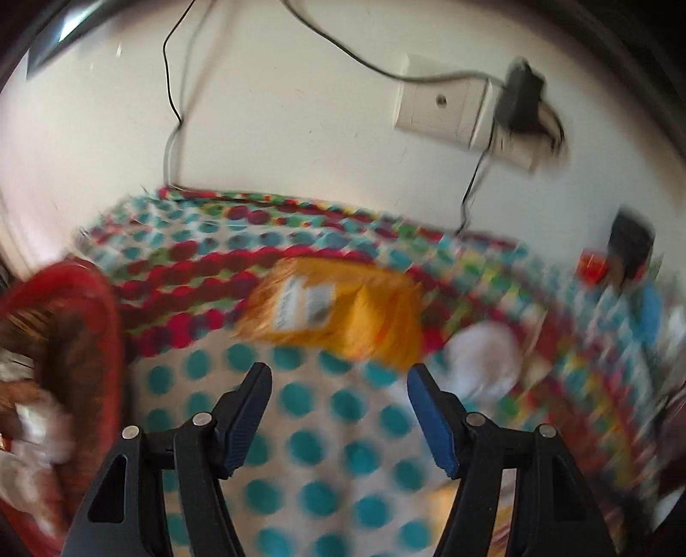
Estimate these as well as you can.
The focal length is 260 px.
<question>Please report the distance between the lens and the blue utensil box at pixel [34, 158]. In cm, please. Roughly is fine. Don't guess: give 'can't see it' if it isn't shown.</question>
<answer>can't see it</answer>
<question>distance from camera to point [407, 106]? In cm, please. Roughly is fine.</question>
<answer>21</answer>
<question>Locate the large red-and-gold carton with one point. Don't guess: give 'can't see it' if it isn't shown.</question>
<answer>can't see it</answer>
<question>From this vantage point, how far off is the dotted cloth at pixel [326, 450]? In cm, please. Roughly is fine. Don't guess: give 'can't see it' if it isn't shown.</question>
<answer>14</answer>
